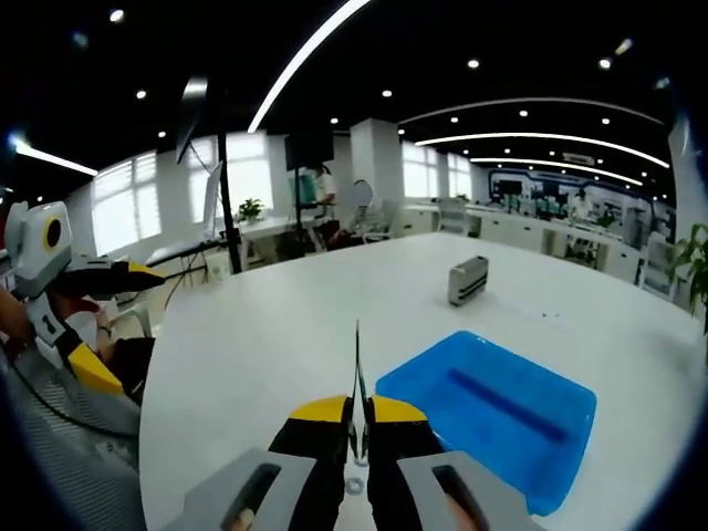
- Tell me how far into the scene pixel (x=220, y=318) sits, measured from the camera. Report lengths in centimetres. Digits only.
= 38.7
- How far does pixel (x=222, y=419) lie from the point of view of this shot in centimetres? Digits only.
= 18.0
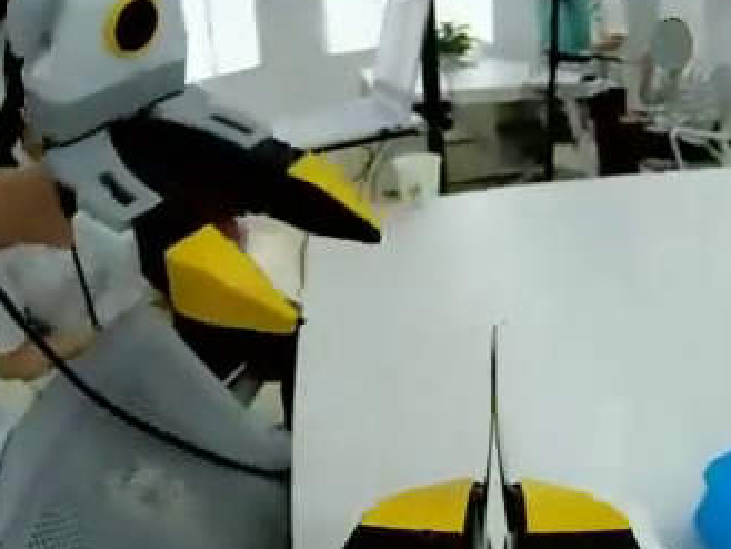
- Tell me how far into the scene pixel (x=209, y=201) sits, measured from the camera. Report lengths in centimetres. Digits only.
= 20.1
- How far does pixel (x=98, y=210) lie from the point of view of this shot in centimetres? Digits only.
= 15.4
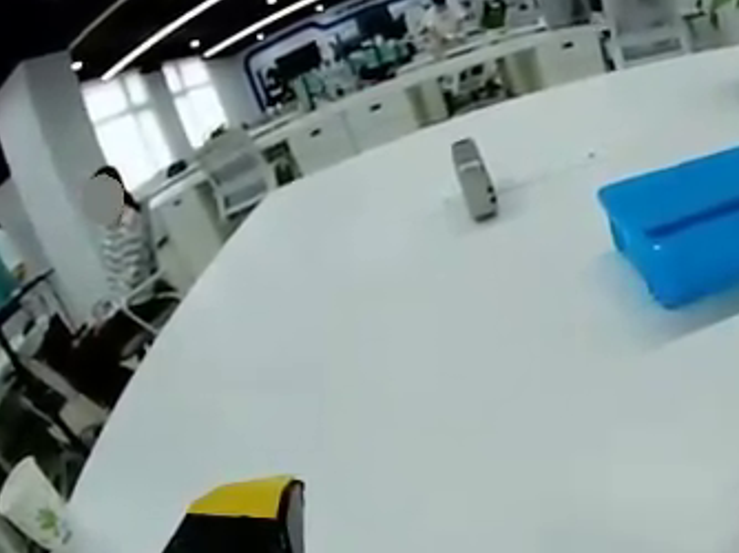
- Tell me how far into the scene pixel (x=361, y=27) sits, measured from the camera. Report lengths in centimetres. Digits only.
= 505.8
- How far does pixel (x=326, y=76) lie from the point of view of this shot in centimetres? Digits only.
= 529.6
